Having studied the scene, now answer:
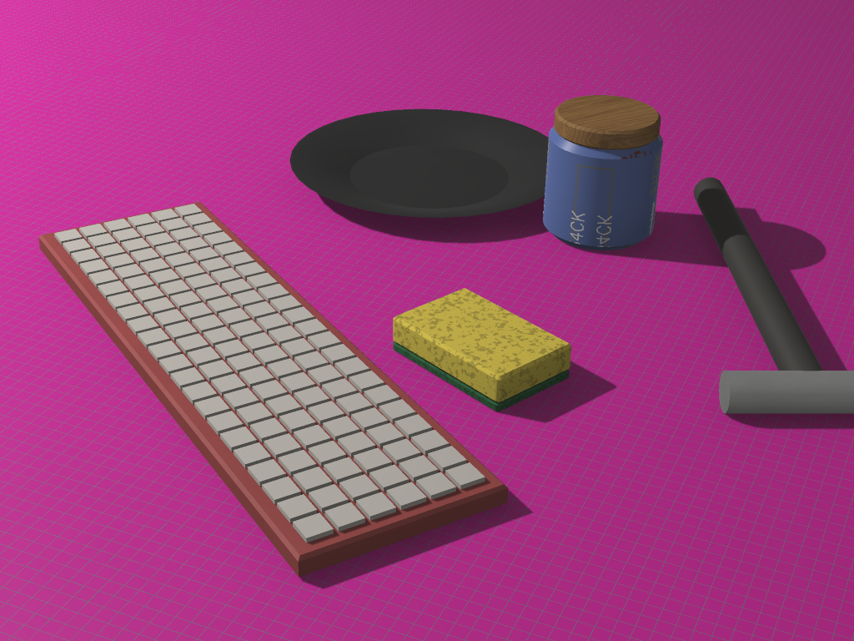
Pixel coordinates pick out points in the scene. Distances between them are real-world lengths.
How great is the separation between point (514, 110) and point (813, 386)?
54.9cm

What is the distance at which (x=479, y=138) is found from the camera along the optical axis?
1.23 metres

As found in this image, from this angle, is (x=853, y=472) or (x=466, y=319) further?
(x=466, y=319)

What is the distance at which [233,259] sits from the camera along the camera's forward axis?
99.7 cm

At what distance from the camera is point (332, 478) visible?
2.534 ft

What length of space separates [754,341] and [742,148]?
0.35 m

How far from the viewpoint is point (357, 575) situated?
0.72 meters

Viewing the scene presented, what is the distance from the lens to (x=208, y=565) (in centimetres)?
72.7

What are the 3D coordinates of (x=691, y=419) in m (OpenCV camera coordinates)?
(0.164, 0.061, 0.859)

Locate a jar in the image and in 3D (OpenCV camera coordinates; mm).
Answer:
[602,172], at (130, -109, 1025)

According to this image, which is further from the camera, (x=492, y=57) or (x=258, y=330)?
(x=492, y=57)

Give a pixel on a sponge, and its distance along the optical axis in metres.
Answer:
(481,349), 0.877 metres

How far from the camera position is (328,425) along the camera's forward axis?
0.81 m

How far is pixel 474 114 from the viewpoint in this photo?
49.46 inches

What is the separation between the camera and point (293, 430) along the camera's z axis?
2.659ft

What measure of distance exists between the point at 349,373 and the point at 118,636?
0.24m

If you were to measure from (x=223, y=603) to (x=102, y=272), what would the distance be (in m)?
0.35

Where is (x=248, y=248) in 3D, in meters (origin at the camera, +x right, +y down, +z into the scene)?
(-0.131, -0.053, 1.021)

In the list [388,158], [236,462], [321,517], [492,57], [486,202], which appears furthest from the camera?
[492,57]
